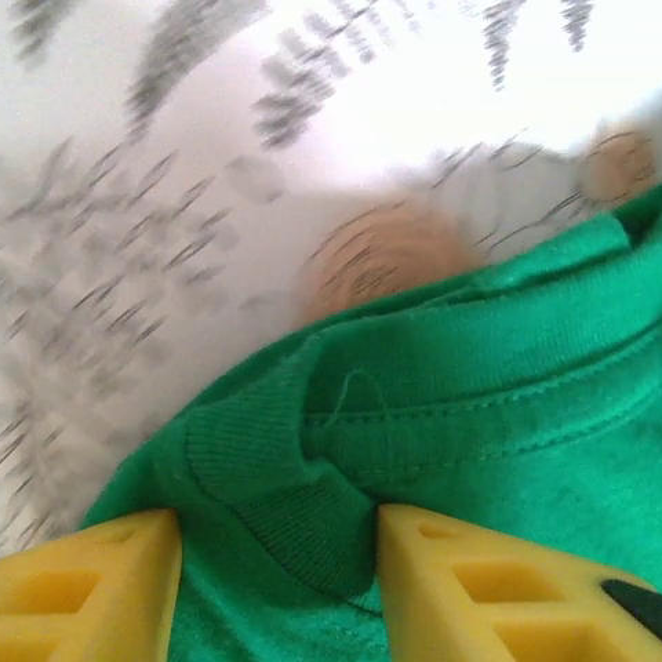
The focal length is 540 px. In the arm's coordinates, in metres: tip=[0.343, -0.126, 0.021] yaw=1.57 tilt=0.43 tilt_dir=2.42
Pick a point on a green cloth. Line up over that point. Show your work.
Green cloth: at (499, 399)
Going straight down, the gripper lands at: (274, 528)
Gap right in the picture: about 0.039 m
Gap up in the picture: about 0.022 m
Picture right, in the arm's axes = (cos(yaw), sin(yaw)) = (cos(1.57), sin(1.57)) = (0.001, 1.000)
Picture up, in the arm's axes = (-sin(yaw), cos(yaw)) = (-1.000, 0.001)
Move = gap right * picture right + gap up * picture up = 0.039 * (0.001, 1.000) + 0.022 * (-1.000, 0.001) = (-0.022, 0.039) m
Goal = tip + move = (0.343, -0.126) + (-0.022, 0.039) = (0.321, -0.087) m
Length of the move = sqrt((-0.022)^2 + 0.039^2) = 0.045 m
Lined up before moving (within 0.02 m)? 0.045 >= 0.02, so no
